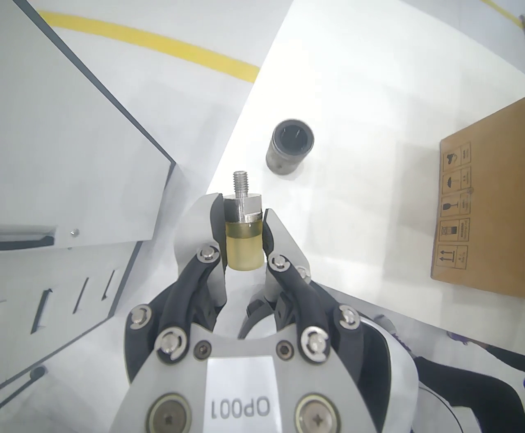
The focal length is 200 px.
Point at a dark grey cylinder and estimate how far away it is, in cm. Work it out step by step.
Location: (292, 137)
Edges: (272, 134), (303, 158)
Size in the image = sqrt((303 - 272)^2 + (158 - 134)^2) = 39 px
Physical size ≈ 4.7 cm
Depth = focal length * physical size / size in the image = 200 * 4.7 / 39 = 24.1 cm
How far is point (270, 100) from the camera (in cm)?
31.4
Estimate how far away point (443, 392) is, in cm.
56.8
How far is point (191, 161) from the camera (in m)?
0.922
